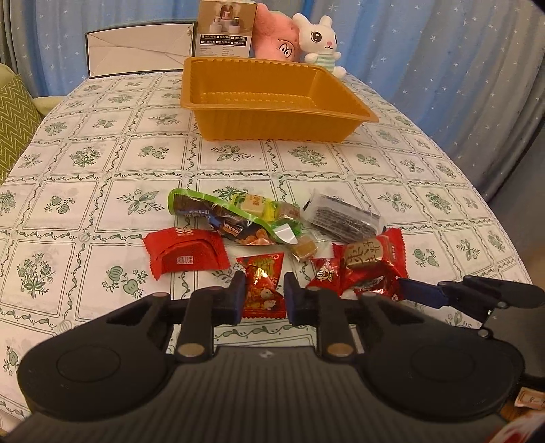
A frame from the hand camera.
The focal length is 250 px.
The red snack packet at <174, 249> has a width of 3.4 cm.
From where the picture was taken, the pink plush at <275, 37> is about 51.8 cm away.
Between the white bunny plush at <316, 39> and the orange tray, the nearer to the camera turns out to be the orange tray.
